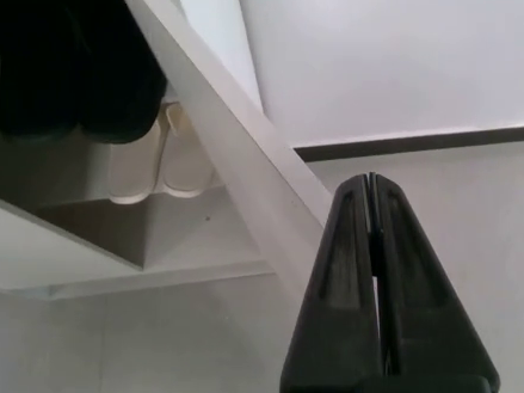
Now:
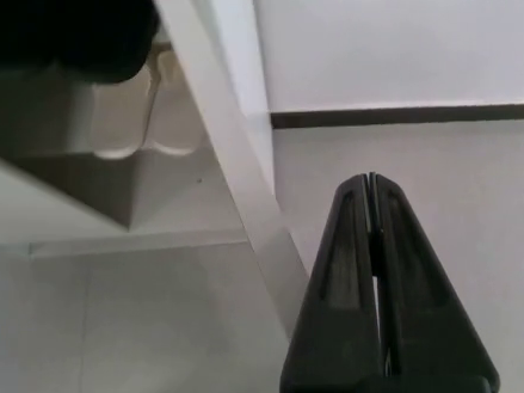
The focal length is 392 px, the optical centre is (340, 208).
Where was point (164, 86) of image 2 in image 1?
[172, 133]
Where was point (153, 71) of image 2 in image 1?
[162, 121]
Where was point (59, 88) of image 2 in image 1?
[77, 142]
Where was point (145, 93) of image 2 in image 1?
[155, 144]
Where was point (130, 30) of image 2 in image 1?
[141, 94]
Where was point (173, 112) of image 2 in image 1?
[182, 158]
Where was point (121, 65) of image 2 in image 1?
[134, 125]
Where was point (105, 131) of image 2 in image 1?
[120, 180]
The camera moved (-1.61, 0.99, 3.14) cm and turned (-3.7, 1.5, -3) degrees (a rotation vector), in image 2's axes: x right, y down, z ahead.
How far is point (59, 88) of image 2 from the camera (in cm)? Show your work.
Same point in image 1: (77, 142)
Lens distortion: small
Without the rotation = (77, 142) rotated by (3.7, -1.5, 3) degrees = (63, 100)
Disparity in y = 100 - 88 = 12 px
Pixels from centre = 100 - 208 = -108 px
Depth = (focal length * move down - pixels from centre * move ahead) / disparity = (392 * 0.99 - (-108) * 3.14) / 12 = (388.08 - (-339.12)) / 12 = 727.2 / 12 = 60.6 cm
